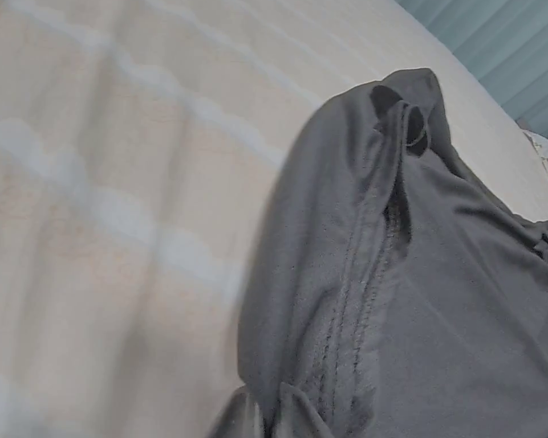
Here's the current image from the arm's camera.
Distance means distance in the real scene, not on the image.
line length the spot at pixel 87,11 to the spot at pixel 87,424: 0.21 meters
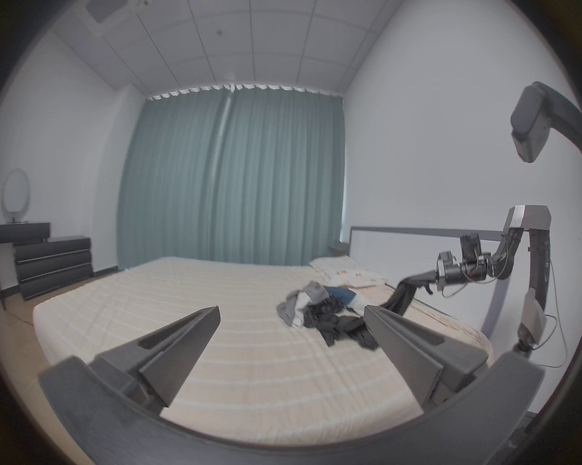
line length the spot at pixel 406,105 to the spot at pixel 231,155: 1.91 meters
